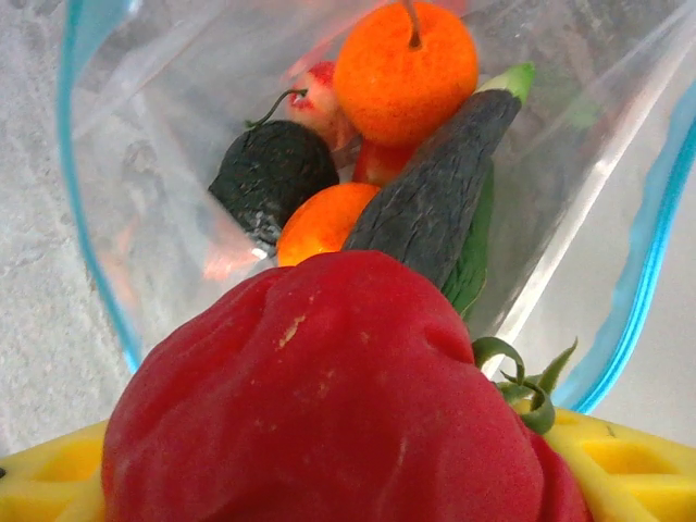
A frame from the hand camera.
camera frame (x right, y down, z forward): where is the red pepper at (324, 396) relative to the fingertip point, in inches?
(-0.2, -0.7, -1.4)

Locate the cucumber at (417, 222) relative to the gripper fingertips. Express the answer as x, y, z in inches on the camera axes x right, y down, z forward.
(0.8, -1.9, 1.9)

